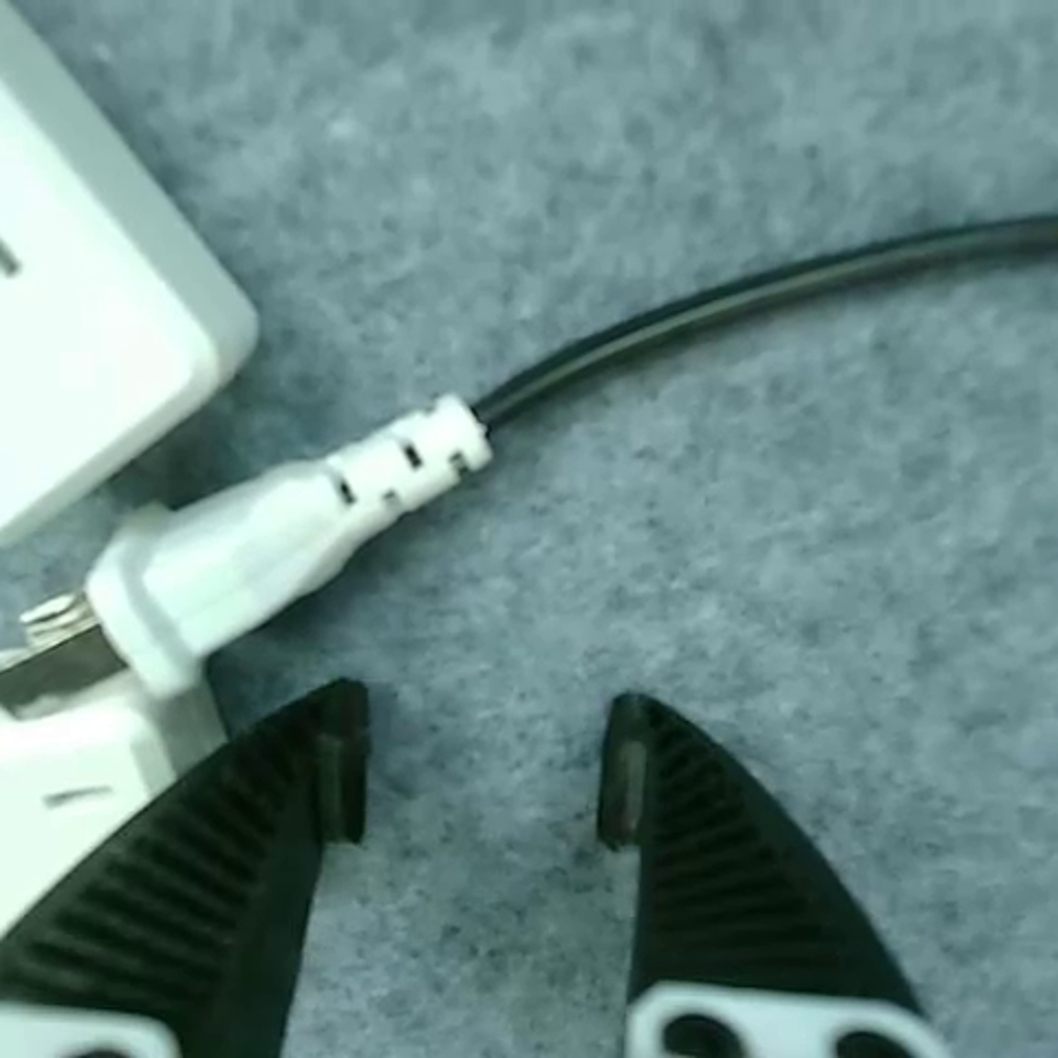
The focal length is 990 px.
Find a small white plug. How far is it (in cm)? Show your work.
Pixel: (184, 583)
Endpoints: (21, 708), (404, 417)
Span in the image = √((404 − 21)² + (708 − 417)²) = 481 px
Real span ≈ 4.5 cm
Depth = focal length × real span ÷ span in the image = 990 × 4.5 ÷ 481 = 9.3 cm
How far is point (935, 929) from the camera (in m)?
0.13
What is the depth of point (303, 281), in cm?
9.8
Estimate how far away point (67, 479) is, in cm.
8.4
